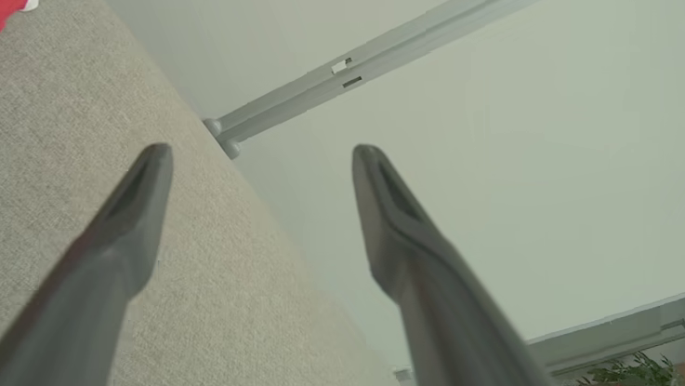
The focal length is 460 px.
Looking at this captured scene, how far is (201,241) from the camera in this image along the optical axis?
32.0 centimetres

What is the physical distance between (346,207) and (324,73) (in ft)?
1.00

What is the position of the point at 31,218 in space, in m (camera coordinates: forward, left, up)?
(0.186, 0.141, -0.013)

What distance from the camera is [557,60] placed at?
78.2 cm

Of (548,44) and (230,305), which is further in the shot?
(548,44)

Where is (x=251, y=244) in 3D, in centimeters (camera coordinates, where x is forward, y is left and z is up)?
(40.4, 8.0, -4.6)

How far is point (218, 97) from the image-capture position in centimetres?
72.7

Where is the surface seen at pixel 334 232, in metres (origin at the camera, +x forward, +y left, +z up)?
(0.984, 0.020, -0.082)

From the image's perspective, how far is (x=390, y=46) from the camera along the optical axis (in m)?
0.72

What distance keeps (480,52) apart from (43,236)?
0.71 metres

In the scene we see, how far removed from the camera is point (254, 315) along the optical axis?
35.5 centimetres

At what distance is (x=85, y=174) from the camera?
8.98 inches

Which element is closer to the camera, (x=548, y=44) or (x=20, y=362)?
(x=20, y=362)

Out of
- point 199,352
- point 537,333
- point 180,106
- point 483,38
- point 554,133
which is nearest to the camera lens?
point 199,352

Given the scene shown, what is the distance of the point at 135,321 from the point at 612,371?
13.926 ft

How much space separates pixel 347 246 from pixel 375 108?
341mm

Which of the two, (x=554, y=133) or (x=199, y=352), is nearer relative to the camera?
(x=199, y=352)

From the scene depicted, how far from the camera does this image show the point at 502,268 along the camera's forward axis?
1.12 m

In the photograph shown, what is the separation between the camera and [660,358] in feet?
12.11

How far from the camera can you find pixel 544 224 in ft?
3.39

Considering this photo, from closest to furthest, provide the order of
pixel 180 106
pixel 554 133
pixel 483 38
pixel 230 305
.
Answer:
1. pixel 230 305
2. pixel 180 106
3. pixel 483 38
4. pixel 554 133

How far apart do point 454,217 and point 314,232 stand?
0.28m

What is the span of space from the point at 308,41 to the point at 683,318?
4.01 meters
